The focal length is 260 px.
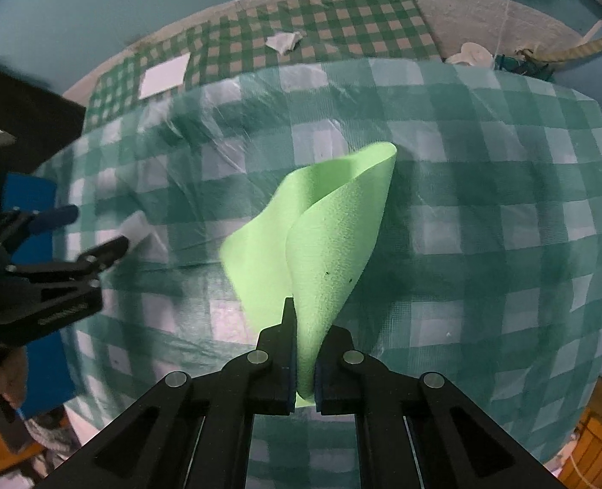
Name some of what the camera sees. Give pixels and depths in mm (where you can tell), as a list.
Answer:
- white strip [137,230]: 189 mm
- light green foam sheet [323,237]
- checked tablecloth [484,203]: 139 mm

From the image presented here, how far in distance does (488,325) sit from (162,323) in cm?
24.4

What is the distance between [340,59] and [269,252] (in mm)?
550

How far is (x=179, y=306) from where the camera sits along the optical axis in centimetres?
18.1

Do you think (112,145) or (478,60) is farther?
(478,60)

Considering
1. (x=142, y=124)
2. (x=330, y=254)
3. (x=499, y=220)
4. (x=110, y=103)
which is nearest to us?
(x=330, y=254)

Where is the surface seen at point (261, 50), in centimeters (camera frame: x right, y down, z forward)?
(-9.9, -48.3, 52.0)

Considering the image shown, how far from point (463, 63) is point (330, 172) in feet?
2.561

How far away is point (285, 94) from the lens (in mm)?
164

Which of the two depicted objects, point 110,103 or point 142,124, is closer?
point 142,124

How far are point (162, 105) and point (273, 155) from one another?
12.4cm

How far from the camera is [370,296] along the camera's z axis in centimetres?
15.5

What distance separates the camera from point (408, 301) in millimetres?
150

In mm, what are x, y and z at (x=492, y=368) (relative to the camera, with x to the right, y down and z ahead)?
(137, 89, 135)

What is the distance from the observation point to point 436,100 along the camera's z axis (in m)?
0.143

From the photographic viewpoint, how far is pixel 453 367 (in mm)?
142

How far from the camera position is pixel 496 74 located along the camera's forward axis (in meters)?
0.129

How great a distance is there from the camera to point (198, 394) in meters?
0.064
